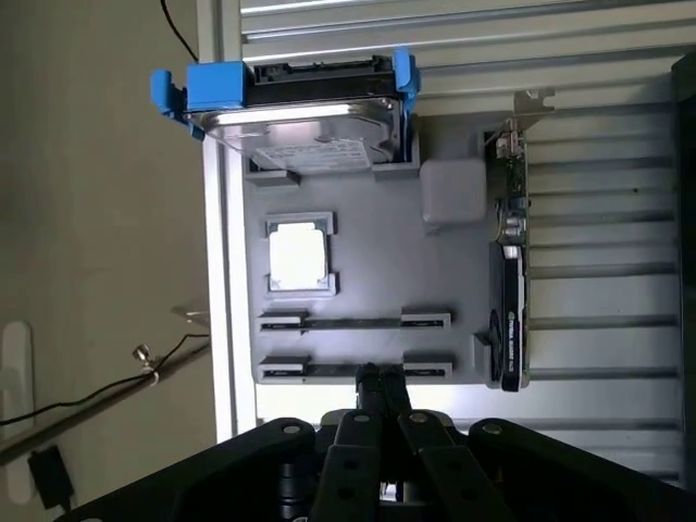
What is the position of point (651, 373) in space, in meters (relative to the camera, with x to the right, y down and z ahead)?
(0.228, 0.081, 0.317)

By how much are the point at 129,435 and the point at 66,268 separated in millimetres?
548

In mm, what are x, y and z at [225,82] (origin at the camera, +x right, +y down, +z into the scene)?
(-53, -80, 185)

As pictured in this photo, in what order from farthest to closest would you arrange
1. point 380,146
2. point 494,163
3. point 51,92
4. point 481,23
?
point 51,92 → point 481,23 → point 494,163 → point 380,146

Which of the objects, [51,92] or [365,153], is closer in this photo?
[365,153]

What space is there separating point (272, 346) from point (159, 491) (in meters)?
0.270

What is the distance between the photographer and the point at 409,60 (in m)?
0.169

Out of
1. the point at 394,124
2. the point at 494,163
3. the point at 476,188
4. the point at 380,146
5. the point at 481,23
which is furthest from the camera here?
the point at 481,23

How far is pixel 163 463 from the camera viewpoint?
126.0 centimetres

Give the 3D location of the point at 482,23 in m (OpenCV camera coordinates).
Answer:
(0.104, -0.186, 0.325)

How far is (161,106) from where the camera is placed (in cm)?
18.6

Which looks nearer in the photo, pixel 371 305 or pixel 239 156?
pixel 371 305

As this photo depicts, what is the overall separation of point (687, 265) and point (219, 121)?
0.324 metres

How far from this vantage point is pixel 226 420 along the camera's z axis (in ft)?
1.175

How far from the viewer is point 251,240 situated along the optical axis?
0.343 meters

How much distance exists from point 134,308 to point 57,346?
0.975 feet

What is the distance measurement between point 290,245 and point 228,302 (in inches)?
3.23

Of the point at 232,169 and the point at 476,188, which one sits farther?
the point at 232,169

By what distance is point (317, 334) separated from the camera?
1.111ft

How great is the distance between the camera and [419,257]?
0.326 m

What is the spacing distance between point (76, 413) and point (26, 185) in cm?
124.5

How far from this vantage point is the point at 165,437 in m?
1.257

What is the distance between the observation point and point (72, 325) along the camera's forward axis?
1311mm
